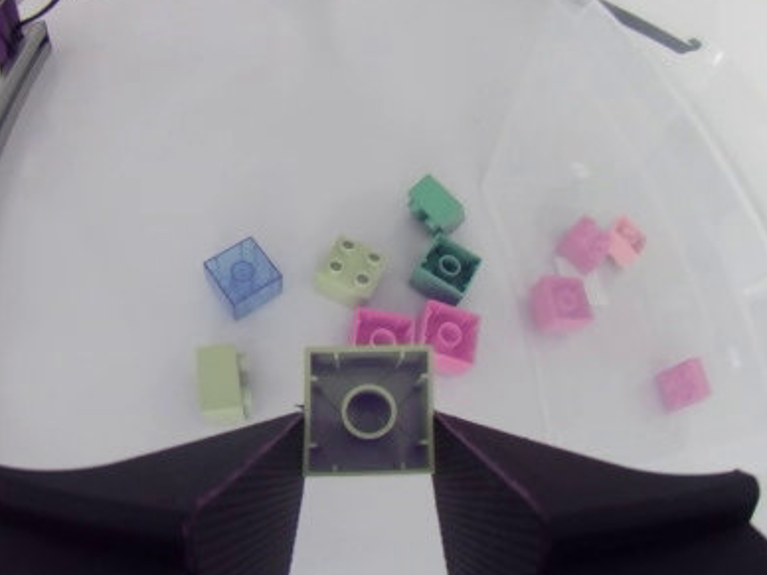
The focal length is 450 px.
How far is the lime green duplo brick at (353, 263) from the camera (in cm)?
25.8
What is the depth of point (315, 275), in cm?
24.2
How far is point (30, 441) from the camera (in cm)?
17.9
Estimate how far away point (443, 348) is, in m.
0.237
